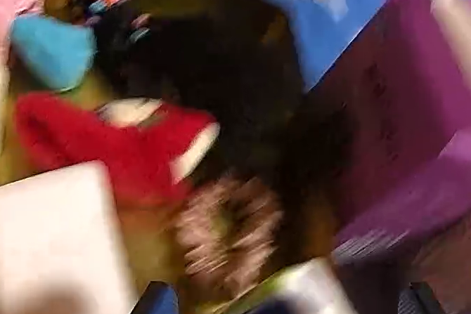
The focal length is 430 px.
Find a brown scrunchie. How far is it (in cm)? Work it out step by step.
Pixel: (228, 223)
Endpoints: (198, 287), (254, 177)
Size in pixels = √((254 − 198)² + (287 − 177)²) = 123 px
Real size ≈ 6.2 cm
Distance = focal length × real size ÷ size in pixels = 430 × 6.2 ÷ 123 = 21.7 cm
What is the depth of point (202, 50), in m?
0.214
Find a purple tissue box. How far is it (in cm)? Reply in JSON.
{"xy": [435, 93], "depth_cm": 16.3}
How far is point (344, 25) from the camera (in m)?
0.395
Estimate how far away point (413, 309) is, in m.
0.103
